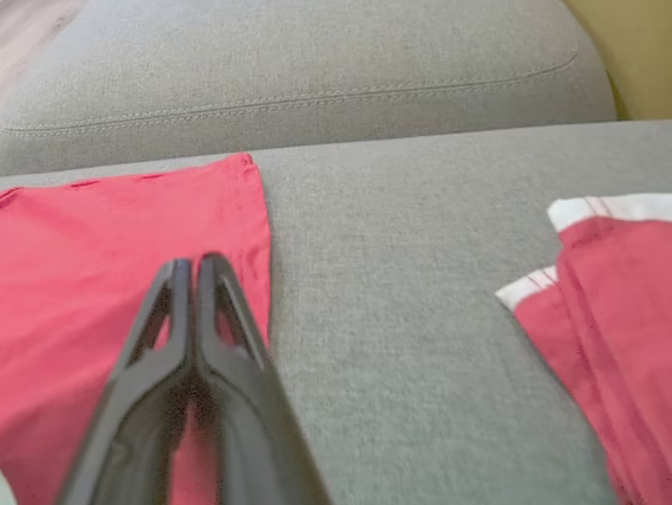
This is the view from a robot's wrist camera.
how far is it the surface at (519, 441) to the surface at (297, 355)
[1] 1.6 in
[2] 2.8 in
[2]
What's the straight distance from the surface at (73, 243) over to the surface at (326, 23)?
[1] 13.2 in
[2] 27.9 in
[1]
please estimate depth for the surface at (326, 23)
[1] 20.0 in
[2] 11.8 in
[1]
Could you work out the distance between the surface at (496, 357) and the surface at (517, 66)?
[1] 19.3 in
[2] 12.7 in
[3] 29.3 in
[2]
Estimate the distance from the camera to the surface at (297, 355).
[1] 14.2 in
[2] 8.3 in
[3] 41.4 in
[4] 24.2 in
[2]
